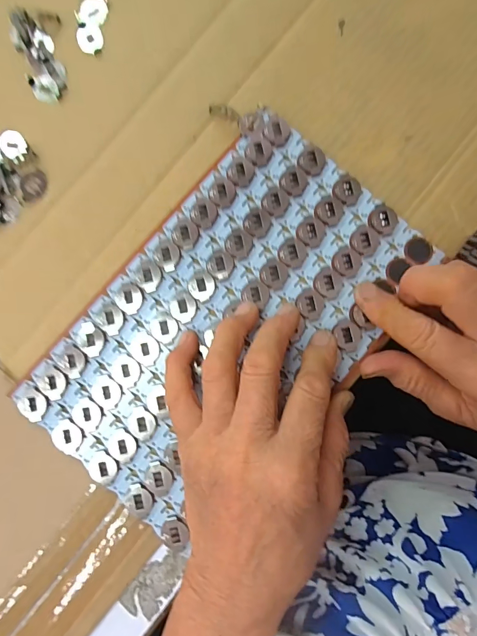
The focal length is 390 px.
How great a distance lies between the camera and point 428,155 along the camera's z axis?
0.871 ft

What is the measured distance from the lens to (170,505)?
243 millimetres

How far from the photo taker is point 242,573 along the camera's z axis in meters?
0.198

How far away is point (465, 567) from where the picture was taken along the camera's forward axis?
22.0 centimetres

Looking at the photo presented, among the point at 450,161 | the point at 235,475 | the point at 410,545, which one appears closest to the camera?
the point at 235,475

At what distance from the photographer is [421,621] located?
0.654 ft

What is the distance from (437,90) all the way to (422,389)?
0.199 meters

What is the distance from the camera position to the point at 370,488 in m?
0.290

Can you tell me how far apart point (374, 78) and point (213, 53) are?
11.0 centimetres

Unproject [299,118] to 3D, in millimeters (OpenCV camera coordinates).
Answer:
(41, -135, 270)

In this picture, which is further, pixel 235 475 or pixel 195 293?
pixel 195 293

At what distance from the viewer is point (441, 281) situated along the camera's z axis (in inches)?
8.12

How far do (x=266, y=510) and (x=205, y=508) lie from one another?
4.0cm

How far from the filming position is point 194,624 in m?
0.204

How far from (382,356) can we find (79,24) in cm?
30.1

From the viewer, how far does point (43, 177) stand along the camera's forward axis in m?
0.261

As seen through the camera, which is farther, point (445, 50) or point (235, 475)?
point (445, 50)

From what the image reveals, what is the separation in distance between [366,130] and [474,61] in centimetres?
8.7

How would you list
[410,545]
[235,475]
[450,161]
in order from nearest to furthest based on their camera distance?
1. [235,475]
2. [410,545]
3. [450,161]

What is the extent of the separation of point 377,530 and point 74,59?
0.373 meters

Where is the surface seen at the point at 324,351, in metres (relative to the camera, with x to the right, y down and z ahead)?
(0.051, 0.020, 0.233)

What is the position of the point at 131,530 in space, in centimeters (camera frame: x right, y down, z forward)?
(-6.6, 13.2, 24.0)

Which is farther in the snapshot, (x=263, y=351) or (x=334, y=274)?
(x=334, y=274)
